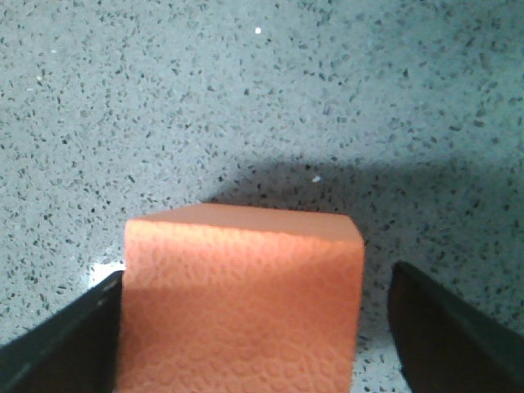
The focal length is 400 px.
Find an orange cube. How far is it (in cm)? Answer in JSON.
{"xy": [241, 300], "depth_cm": 10.0}
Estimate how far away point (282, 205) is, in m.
0.16
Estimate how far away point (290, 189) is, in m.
0.16
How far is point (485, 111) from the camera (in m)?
0.15
